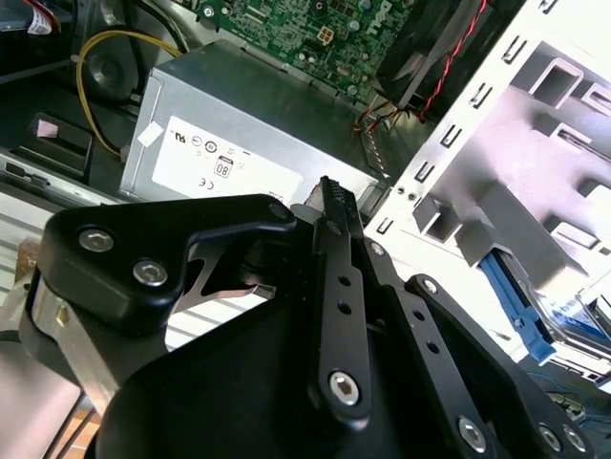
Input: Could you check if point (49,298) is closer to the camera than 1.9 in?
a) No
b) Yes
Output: a) No
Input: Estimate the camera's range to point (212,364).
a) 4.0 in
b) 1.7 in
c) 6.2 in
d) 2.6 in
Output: d) 2.6 in
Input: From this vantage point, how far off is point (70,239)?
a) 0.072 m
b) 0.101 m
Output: a) 0.072 m
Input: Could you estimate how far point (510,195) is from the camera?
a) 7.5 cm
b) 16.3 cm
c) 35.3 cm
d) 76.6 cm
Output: c) 35.3 cm
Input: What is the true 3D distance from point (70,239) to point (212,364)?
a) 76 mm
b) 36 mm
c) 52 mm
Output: b) 36 mm
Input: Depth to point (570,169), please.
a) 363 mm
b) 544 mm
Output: a) 363 mm
